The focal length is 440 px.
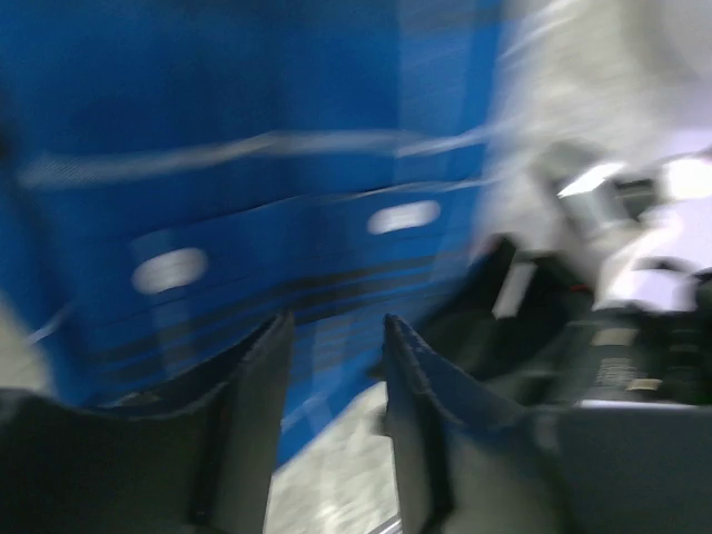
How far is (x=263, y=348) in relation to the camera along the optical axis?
105 mm

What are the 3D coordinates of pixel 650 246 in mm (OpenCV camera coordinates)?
(142, -11, 207)

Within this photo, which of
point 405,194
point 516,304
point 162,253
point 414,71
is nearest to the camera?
point 162,253

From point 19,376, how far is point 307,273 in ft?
0.357

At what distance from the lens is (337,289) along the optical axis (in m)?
0.200

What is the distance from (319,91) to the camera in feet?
0.499

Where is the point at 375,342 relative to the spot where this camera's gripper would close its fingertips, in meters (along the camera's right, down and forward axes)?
(0.017, 0.021, 0.086)

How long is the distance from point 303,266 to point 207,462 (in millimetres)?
126

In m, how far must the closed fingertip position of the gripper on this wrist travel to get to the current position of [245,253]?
0.043

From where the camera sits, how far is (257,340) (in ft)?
0.367

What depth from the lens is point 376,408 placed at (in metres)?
0.312

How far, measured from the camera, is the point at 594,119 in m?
0.398

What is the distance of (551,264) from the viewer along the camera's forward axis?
0.766ft

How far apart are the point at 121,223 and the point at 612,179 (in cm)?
19.7

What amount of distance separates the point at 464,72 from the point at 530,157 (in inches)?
6.54

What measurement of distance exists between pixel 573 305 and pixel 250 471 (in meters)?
0.181

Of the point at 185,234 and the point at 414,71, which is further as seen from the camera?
the point at 414,71

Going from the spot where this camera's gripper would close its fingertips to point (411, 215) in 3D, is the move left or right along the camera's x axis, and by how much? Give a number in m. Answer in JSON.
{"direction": "right", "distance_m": 0.033}

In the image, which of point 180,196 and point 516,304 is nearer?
point 180,196

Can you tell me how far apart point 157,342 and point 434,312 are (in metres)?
0.157

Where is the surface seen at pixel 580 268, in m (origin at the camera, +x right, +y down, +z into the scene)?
(0.114, -0.001, 0.218)

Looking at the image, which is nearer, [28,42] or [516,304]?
[28,42]

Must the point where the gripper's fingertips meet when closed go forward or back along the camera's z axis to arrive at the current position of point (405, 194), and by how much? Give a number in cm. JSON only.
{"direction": "forward", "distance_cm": 5.2}

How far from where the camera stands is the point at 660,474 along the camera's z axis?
30 mm

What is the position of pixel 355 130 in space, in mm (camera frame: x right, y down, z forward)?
(0, -54, 168)

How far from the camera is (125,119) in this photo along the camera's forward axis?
0.119 meters

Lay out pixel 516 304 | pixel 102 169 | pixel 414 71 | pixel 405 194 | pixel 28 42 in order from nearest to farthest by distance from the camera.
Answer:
pixel 28 42 → pixel 102 169 → pixel 414 71 → pixel 405 194 → pixel 516 304
